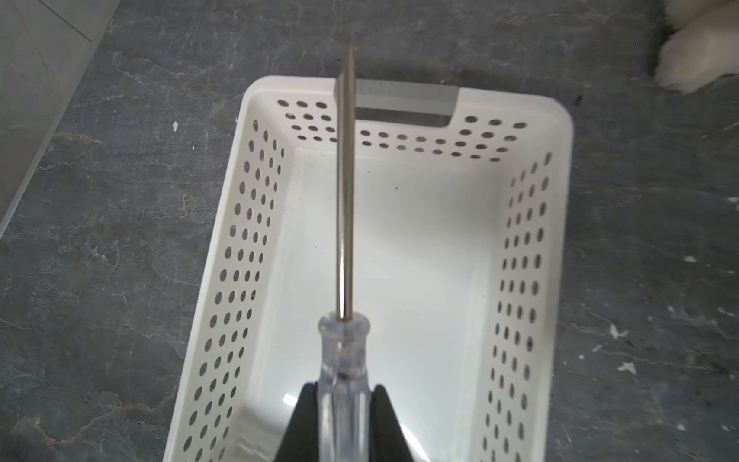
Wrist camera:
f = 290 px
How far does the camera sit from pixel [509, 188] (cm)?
Looks like 24.1 cm.
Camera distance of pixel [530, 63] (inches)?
10.6 in, roughly.
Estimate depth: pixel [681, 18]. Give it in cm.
Close to 25.6 cm.
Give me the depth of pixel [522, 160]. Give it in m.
0.221 m from the camera.
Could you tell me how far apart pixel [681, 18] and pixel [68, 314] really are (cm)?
It's about 62.2 cm.
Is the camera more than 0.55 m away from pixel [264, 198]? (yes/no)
No
